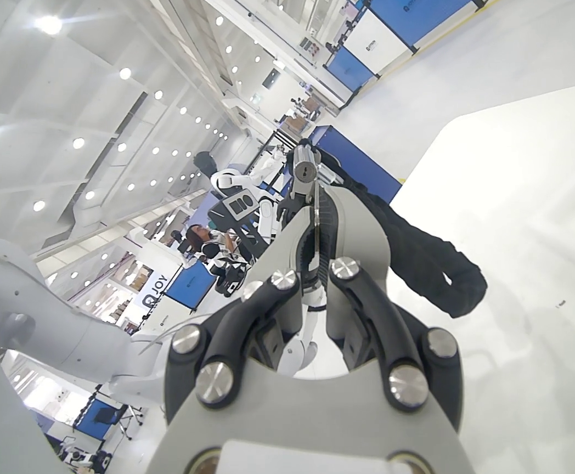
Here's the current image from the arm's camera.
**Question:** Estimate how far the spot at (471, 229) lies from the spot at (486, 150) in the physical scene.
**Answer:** I get 0.203 m.

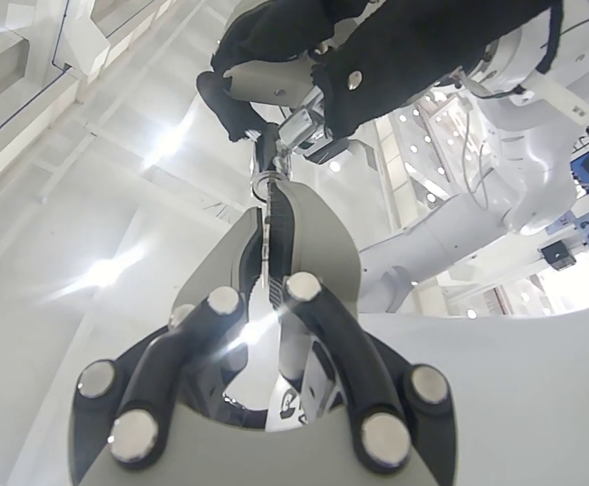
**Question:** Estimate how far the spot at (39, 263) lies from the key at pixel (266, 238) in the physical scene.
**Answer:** I get 3.573 m.

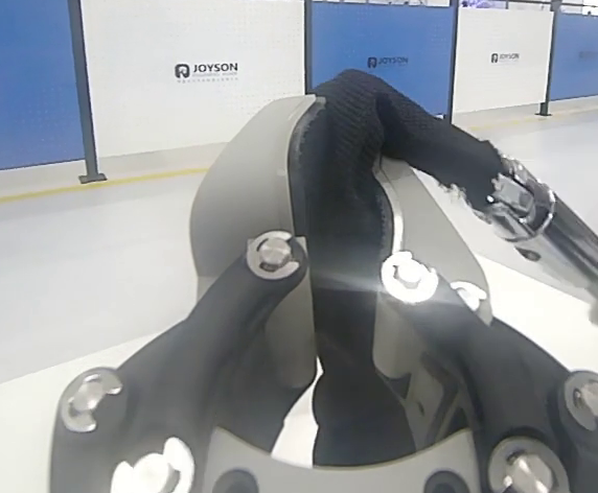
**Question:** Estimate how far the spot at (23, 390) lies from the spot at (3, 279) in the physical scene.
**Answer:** I get 1.716 m.

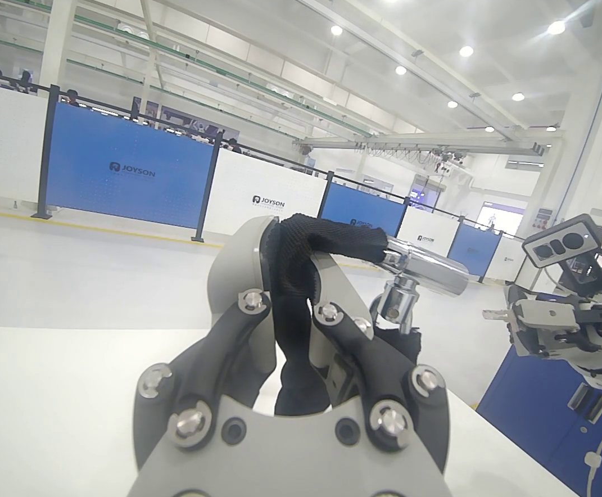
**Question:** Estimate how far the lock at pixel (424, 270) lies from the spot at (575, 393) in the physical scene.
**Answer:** I get 1.264 m.

